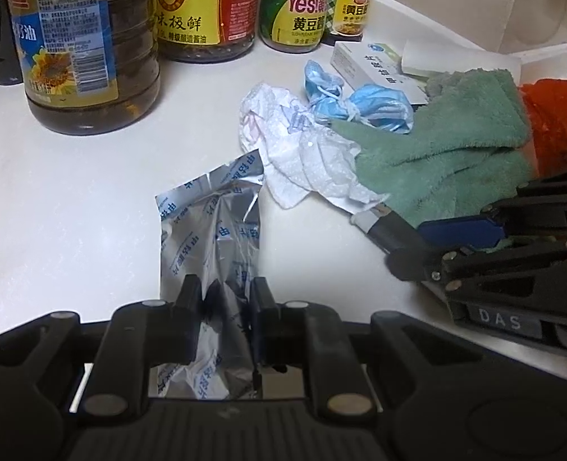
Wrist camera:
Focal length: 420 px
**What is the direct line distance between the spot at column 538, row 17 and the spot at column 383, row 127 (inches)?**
About 11.5 inches.

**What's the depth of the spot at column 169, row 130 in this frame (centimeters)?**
About 29.3 centimeters.

